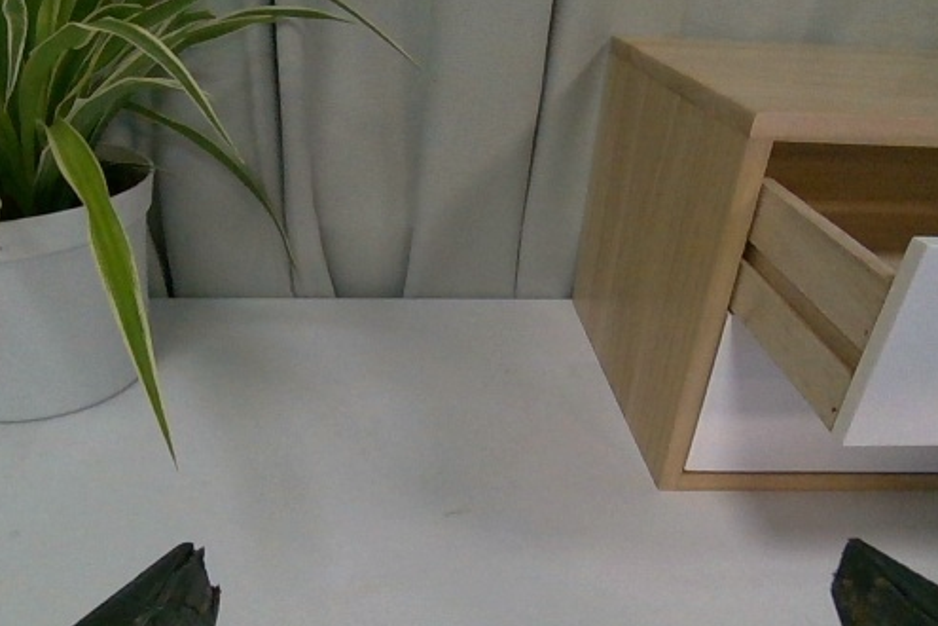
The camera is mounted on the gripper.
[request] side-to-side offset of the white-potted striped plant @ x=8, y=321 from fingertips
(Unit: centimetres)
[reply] 25.4 cm to the left
